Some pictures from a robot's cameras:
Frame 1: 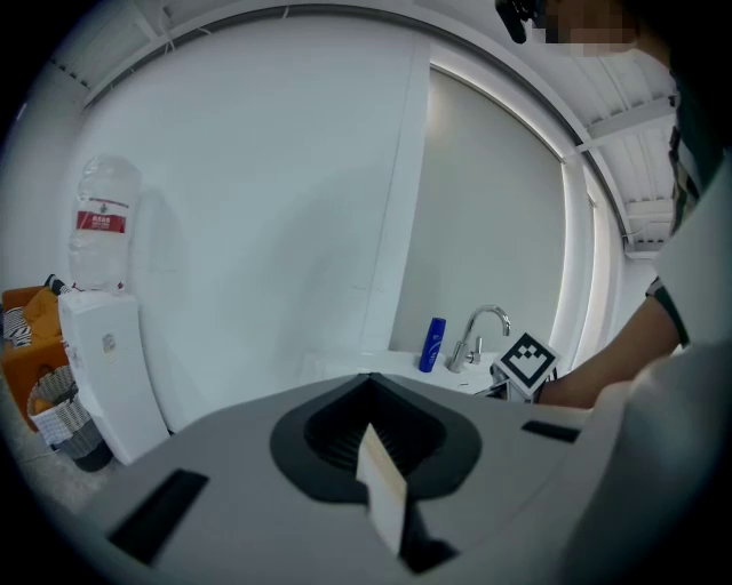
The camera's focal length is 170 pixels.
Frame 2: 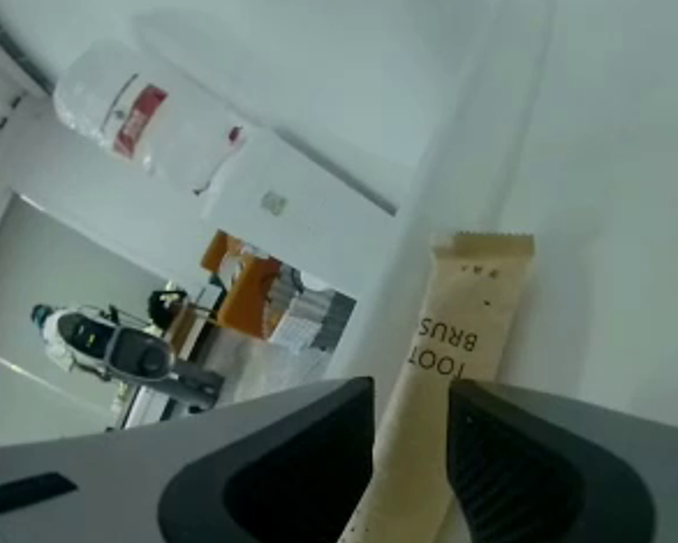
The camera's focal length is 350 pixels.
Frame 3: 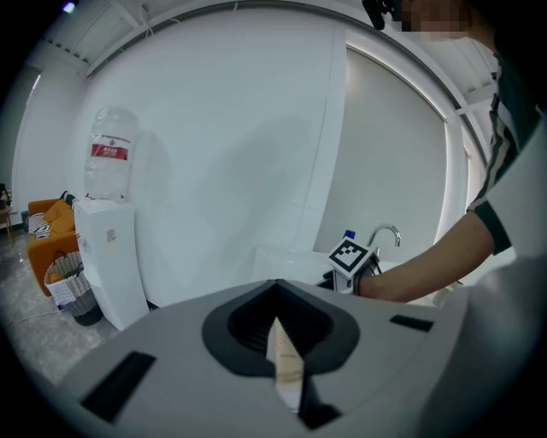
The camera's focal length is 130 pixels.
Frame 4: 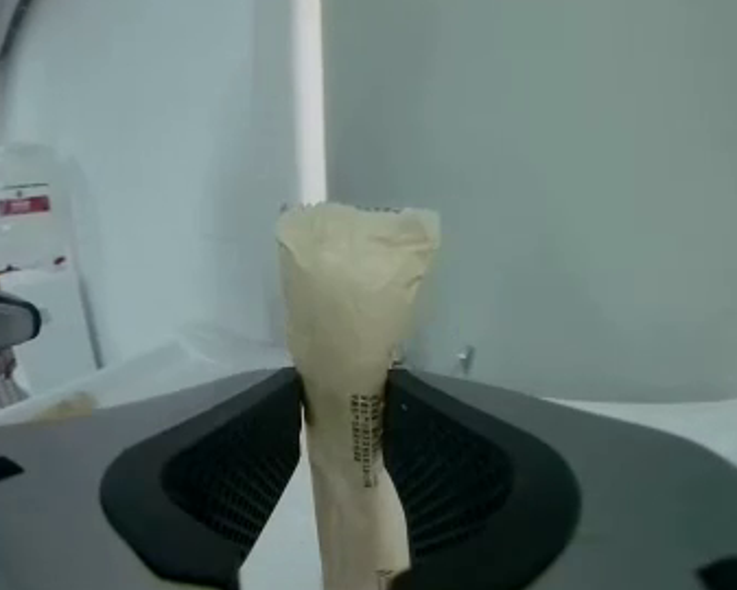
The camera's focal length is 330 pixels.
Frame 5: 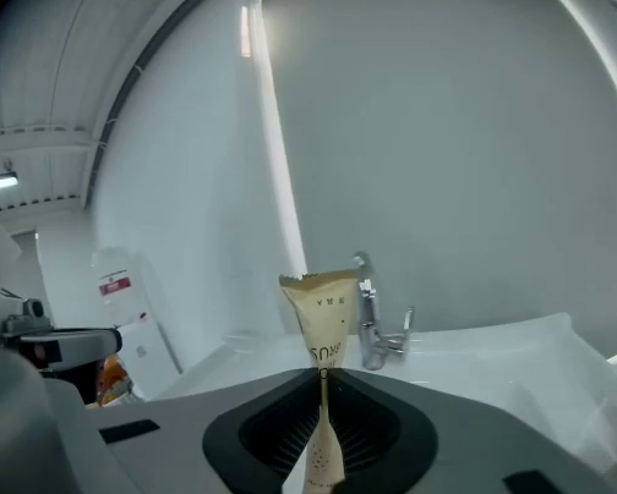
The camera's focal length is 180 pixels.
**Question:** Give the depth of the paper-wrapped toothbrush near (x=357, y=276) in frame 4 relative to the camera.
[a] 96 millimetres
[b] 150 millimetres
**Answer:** a

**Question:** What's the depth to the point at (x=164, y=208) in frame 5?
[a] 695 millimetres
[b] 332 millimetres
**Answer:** a

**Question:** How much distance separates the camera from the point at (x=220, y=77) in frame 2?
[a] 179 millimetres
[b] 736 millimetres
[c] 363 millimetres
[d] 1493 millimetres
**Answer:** b

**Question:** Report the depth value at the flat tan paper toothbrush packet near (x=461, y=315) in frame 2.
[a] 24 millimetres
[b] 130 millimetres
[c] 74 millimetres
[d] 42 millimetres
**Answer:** b

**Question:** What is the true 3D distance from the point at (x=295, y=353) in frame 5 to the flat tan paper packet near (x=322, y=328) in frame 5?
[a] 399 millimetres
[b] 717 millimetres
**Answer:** a

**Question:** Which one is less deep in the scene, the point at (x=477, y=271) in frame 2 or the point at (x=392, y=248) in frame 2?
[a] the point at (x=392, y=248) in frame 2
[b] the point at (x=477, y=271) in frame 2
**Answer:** b

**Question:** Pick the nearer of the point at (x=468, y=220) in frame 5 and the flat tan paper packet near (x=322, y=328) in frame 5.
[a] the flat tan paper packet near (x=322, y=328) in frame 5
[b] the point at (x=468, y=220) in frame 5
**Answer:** a

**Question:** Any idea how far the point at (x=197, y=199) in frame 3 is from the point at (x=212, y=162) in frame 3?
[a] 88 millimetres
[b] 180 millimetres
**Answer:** b

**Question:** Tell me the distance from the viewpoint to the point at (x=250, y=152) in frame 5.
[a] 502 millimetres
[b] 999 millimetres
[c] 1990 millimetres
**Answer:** a

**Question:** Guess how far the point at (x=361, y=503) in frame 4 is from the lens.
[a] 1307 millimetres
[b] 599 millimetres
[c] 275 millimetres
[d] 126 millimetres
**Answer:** d

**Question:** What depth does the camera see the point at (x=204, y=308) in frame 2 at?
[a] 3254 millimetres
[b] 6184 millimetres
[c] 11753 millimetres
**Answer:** a

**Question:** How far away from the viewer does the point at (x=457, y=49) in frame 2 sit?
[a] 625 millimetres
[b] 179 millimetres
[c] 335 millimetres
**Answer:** c

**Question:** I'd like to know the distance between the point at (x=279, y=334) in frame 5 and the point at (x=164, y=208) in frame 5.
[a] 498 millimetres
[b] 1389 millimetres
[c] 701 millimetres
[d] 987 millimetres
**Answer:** c

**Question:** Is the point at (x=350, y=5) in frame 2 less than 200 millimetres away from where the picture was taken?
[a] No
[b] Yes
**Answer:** a

